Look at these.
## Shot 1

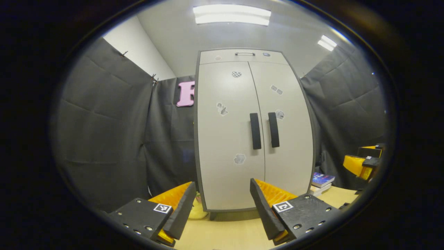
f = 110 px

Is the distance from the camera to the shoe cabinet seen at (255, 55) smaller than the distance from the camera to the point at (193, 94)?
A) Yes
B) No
A
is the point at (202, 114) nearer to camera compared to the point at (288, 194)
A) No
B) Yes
A
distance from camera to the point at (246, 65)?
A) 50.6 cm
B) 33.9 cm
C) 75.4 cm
A
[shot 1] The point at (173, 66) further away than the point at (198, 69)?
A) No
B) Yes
B
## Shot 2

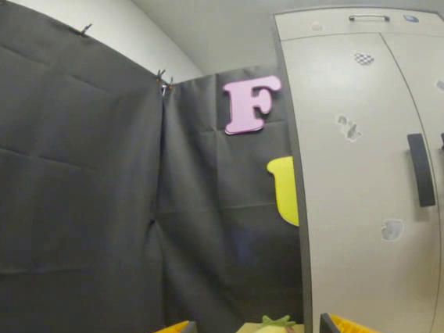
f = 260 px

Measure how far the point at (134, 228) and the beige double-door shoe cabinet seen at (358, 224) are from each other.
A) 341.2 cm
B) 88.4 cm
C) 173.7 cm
B
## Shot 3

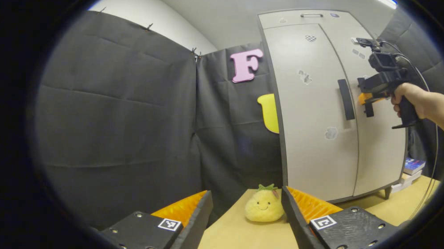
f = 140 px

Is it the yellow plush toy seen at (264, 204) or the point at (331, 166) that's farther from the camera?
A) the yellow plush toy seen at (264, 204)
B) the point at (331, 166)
A
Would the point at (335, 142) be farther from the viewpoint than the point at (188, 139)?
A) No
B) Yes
A
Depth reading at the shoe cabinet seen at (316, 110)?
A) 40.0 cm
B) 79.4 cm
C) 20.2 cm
A
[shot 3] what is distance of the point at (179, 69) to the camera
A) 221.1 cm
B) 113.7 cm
B
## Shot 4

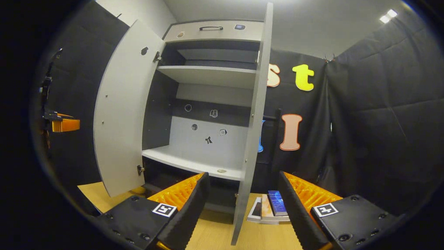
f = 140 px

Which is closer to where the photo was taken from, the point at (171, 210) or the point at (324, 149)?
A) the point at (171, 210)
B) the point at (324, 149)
A
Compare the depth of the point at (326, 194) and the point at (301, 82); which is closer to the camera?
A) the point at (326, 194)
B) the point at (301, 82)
A
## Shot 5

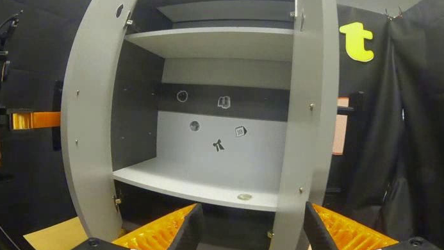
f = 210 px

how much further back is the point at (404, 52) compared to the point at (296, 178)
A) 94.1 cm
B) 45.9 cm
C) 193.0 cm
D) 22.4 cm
B
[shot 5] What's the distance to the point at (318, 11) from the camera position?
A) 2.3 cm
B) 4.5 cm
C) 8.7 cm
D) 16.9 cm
D
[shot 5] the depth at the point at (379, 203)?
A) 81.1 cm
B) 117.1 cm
A
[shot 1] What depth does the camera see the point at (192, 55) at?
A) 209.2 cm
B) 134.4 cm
A
